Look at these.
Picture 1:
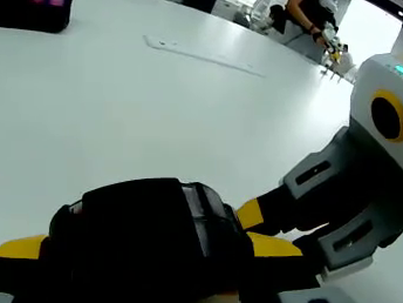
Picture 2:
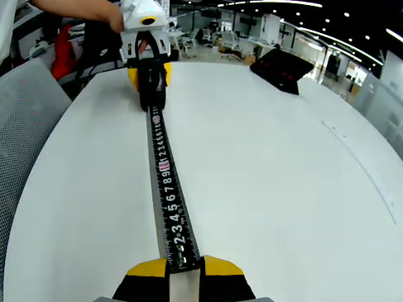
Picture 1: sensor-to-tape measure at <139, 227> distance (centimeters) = 8
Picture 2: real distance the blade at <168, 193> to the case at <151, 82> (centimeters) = 19
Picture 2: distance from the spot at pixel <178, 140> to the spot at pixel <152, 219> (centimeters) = 12
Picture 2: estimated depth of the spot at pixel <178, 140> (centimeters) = 23
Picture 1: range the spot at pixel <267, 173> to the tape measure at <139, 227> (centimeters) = 23
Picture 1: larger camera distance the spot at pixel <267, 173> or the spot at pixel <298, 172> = spot at pixel <267, 173>
